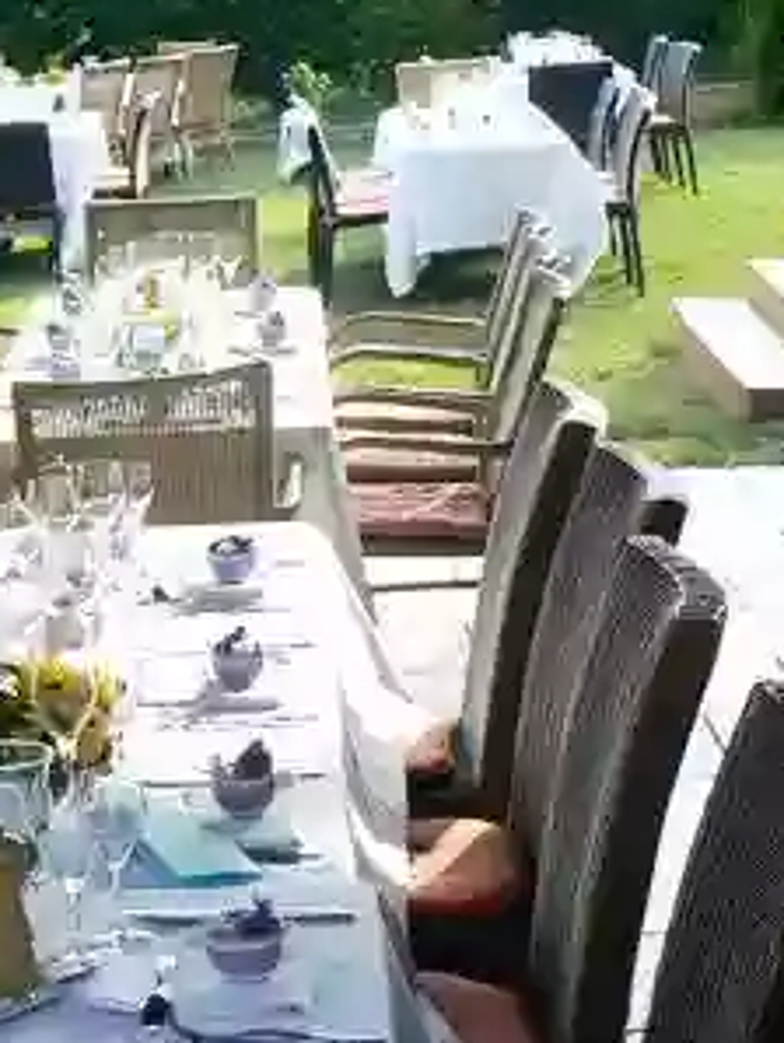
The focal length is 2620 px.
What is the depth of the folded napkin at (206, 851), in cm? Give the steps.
Endpoints: (145, 815), (258, 878)
Physical size ≈ 14.2 cm
Size in pixels = sqrt((258 - 145)^2 + (878 - 815)^2) = 129 px
Depth = focal length * physical size / size in pixels = 2620 * 14.2 / 129 = 288.4 cm
